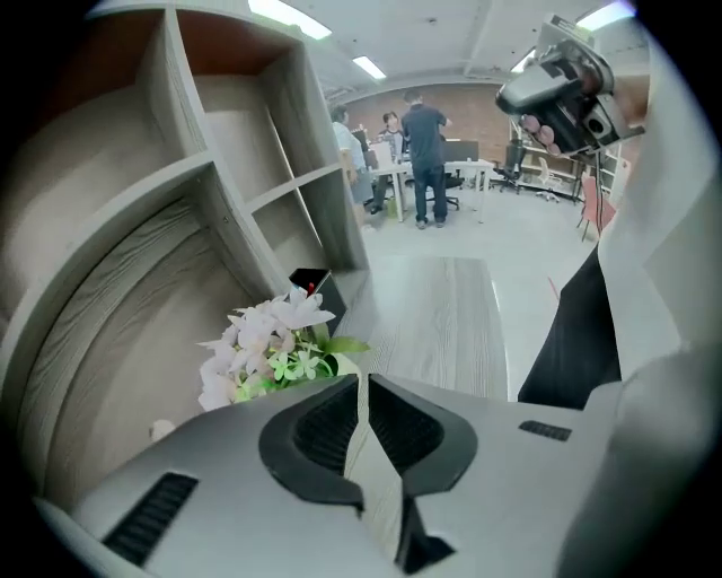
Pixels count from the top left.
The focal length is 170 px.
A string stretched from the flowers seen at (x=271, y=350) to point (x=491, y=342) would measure 34 cm.
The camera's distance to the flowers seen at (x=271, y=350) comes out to 15 cm.
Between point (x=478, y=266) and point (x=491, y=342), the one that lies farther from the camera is point (x=478, y=266).
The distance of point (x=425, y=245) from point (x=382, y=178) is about 147 cm.
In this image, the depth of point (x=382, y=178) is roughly 245 cm.
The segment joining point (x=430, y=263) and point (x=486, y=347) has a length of 26 cm.
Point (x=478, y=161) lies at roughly 148 cm from the camera.
